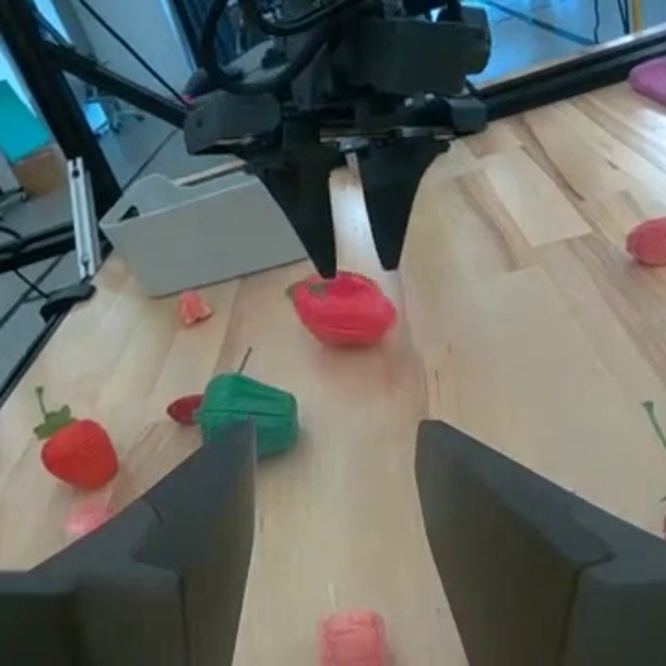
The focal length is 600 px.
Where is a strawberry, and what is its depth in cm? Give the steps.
Position in the image: (80, 461)
Endpoints: (50, 472), (84, 420)
Apparent size = √((84 − 50)² + (472 − 420)²) = 62 px
Actual size ≈ 3.5 cm
Distance from the camera = focal length × actual size / apparent size = 600 × 3.5 / 62 = 33.9 cm
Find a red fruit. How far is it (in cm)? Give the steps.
Position in the image: (343, 306)
Endpoints: (295, 308), (394, 308)
Apparent size = 394 − 295 = 99 px
Actual size ≈ 6.3 cm
Distance from the camera = focal length × actual size / apparent size = 600 × 6.3 / 99 = 38.2 cm
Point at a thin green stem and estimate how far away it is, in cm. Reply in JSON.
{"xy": [648, 404], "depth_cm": 27.0}
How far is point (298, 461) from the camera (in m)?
0.32
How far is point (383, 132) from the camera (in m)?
0.35
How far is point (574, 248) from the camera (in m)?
0.40
